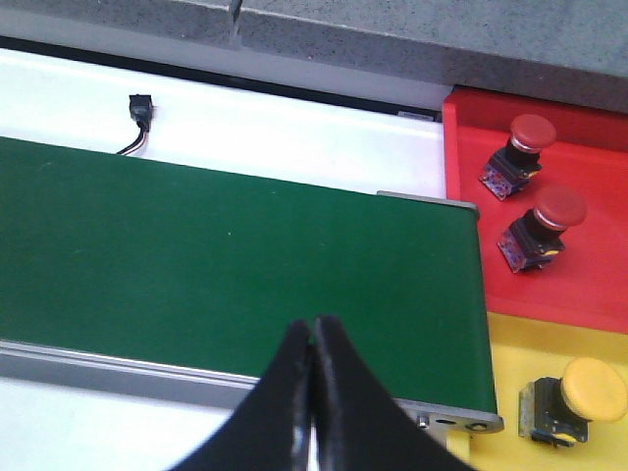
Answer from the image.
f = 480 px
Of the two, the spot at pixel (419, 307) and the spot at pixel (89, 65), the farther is the spot at pixel (89, 65).
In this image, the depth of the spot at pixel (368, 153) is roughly 19.1 inches.
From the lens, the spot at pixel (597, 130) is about 19.5 inches away.
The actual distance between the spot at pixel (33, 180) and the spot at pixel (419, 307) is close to 10.9 inches.
